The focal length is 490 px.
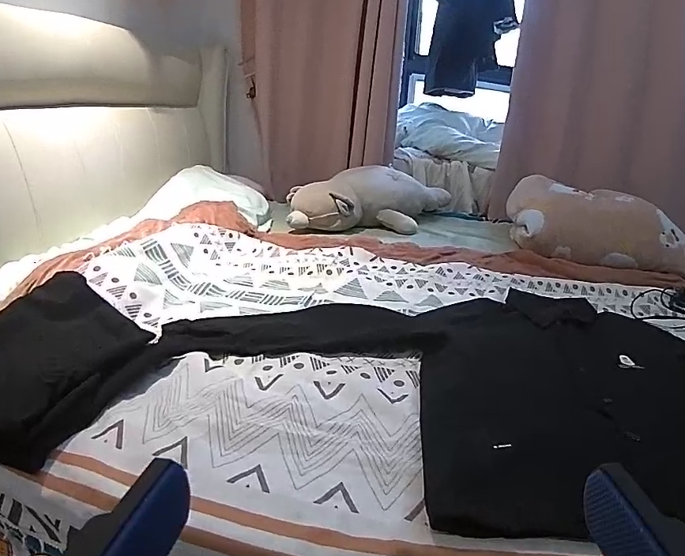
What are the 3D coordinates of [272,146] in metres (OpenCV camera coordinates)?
(-0.293, -0.544, 1.951)

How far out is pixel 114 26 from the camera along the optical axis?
48.48 inches

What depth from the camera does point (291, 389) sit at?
59.8cm

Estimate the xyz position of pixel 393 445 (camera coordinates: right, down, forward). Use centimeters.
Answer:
(5.4, 18.1, 50.4)

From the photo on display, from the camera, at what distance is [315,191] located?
1.524m

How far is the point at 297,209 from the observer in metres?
1.516

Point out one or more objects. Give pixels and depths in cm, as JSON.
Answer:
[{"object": "patterned bedspread", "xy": [268, 417], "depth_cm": 53.4}, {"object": "folded black garment", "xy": [23, 362], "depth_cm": 47.4}, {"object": "black long-sleeved button shirt", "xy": [592, 417], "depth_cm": 54.5}]

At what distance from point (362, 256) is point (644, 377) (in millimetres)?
736

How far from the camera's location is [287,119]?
1.913m

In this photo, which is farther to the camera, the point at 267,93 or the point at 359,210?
the point at 267,93

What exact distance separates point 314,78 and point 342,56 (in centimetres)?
14.6

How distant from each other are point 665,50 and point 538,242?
3.931 feet

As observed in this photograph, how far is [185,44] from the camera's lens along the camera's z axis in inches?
65.18

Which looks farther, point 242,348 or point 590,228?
point 590,228

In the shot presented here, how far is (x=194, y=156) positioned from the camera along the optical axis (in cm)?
174.7

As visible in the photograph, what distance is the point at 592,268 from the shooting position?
129.0 centimetres

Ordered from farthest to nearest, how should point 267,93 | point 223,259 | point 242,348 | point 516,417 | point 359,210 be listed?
point 267,93
point 359,210
point 223,259
point 242,348
point 516,417

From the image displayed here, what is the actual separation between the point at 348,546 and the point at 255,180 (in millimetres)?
1805
